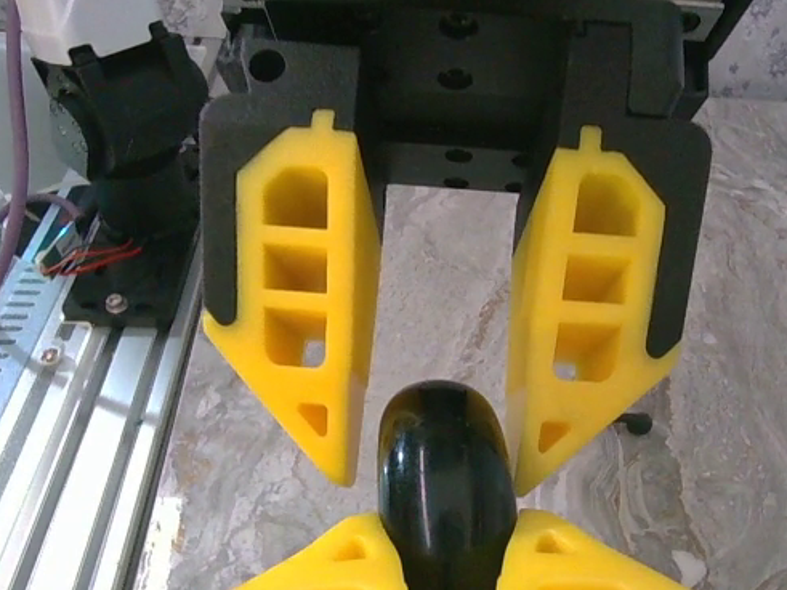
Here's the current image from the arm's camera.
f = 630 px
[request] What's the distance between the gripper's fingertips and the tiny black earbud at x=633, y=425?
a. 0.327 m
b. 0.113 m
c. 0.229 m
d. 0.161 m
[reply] a.
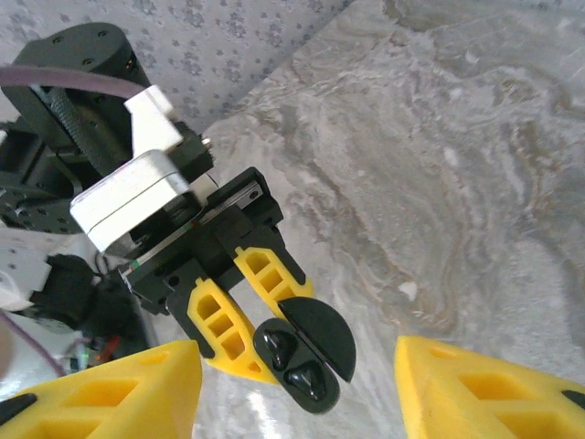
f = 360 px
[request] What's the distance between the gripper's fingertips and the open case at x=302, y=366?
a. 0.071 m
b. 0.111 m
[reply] a.
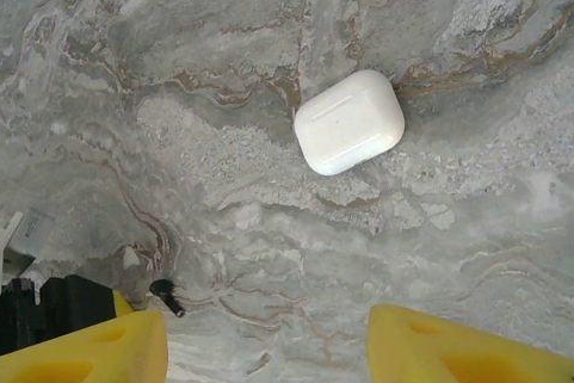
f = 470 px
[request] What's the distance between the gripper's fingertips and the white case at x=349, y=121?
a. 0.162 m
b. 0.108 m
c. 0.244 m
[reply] a.
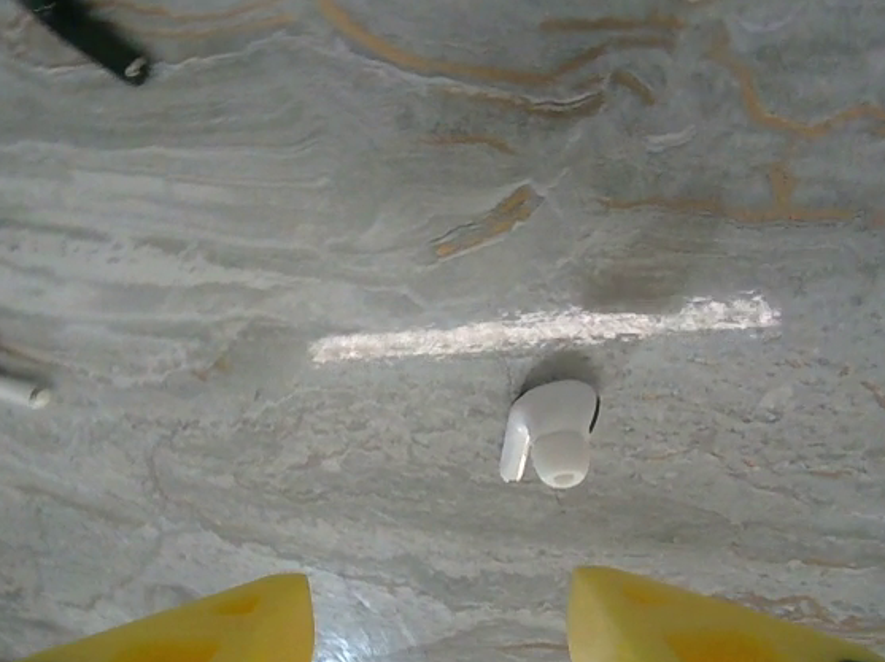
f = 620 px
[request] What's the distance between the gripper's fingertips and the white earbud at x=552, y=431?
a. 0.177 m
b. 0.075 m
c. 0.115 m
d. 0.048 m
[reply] d.
